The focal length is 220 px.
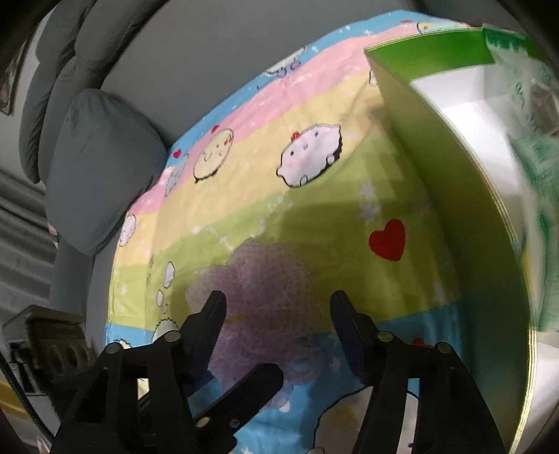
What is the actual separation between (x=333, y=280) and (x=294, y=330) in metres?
0.040

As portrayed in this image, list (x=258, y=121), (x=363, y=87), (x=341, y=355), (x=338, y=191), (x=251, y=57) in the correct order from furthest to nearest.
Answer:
(x=251, y=57) > (x=258, y=121) > (x=363, y=87) > (x=338, y=191) > (x=341, y=355)

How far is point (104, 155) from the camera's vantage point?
33.3cm

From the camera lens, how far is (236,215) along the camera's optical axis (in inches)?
8.23

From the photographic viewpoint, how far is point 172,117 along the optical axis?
1.421ft

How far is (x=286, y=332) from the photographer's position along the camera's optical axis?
0.397ft

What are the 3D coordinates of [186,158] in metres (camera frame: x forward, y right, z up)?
(0.397, -0.190, 0.168)

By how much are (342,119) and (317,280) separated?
5.64 inches

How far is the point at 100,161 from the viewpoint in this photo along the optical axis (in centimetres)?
33.5

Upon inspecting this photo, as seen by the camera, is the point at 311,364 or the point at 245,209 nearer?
the point at 311,364

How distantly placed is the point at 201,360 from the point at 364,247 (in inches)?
4.29

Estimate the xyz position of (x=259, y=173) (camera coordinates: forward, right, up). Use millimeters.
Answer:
(213, -19, 67)

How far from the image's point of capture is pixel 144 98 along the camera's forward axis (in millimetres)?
377

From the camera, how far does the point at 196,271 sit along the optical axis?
217 millimetres

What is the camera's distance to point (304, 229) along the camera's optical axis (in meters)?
0.154

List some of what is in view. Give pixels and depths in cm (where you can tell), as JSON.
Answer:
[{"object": "green cardboard box", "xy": [437, 157], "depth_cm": 6.9}, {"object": "scrunchie", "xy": [266, 279]}]

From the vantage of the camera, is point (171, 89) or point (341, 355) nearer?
point (341, 355)

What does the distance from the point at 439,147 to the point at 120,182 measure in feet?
1.789
